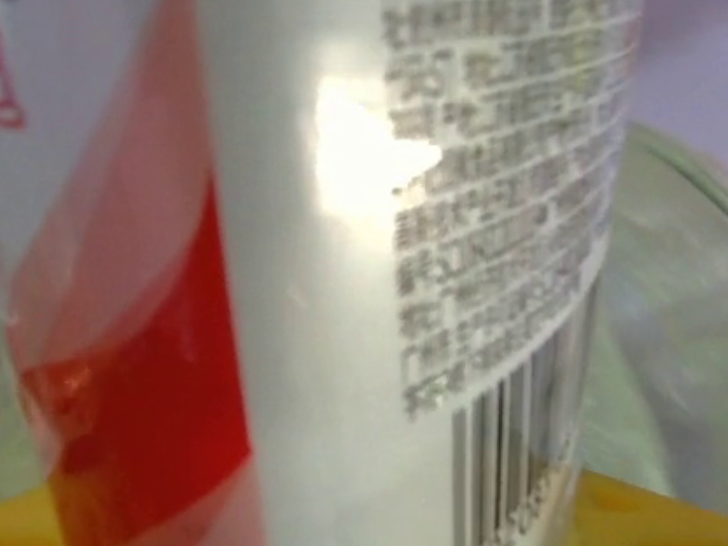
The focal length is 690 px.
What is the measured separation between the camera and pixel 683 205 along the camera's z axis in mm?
348

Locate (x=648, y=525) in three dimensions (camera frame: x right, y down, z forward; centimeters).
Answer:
(3.0, 2.6, 7.4)

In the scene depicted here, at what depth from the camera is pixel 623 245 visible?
36.8 centimetres

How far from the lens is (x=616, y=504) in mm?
80

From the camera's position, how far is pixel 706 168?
33.7 cm

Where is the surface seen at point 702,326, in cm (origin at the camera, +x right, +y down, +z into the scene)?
(18.2, 2.8, 37.6)

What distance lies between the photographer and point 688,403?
1.273 ft

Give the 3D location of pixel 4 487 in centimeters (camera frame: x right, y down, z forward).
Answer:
(-17.9, 10.7, 33.9)

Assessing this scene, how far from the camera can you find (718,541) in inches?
2.86

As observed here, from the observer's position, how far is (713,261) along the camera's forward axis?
36.1 cm

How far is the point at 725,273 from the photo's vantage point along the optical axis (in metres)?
0.361

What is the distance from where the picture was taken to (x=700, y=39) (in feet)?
2.218
